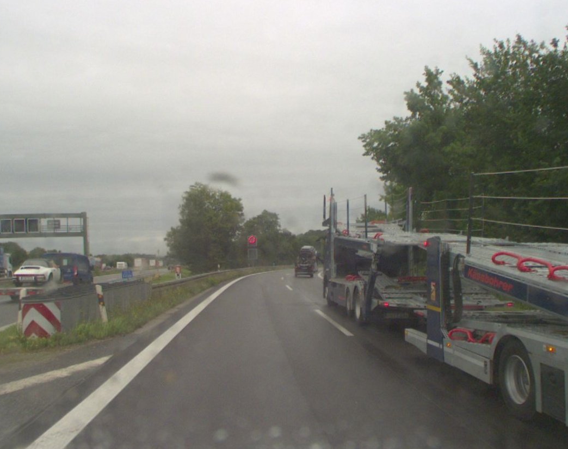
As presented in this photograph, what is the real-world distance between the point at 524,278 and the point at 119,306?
30.3ft

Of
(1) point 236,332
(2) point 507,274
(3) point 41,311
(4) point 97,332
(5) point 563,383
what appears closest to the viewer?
(5) point 563,383

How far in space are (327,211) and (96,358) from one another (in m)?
11.6

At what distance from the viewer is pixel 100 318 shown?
11908 mm

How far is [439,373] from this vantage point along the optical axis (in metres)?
7.43

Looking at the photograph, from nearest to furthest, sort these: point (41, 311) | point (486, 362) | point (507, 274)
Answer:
point (507, 274)
point (486, 362)
point (41, 311)

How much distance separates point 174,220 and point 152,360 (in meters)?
51.1

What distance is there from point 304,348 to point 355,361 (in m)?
1.39

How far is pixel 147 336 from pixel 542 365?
24.8 ft

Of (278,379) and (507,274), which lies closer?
(507,274)

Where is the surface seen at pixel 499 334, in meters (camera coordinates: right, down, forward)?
(2.30, 1.19, 5.99)

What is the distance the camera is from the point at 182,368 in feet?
24.3

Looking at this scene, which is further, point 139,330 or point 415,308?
point 139,330

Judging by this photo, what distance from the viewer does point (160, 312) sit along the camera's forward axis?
14.8m

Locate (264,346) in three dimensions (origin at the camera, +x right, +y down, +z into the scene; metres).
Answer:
(-0.42, 2.21, 9.58)

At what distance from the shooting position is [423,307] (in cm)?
961

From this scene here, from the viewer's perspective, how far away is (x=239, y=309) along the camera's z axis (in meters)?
16.8

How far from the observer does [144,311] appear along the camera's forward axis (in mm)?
12660

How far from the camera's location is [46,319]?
947 cm

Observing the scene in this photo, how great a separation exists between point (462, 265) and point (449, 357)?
1.26 m

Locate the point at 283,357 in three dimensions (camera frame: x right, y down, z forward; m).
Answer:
(-0.05, 2.13, 8.50)

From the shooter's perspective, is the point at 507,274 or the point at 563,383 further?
the point at 507,274

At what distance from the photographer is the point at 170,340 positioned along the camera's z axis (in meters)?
9.99
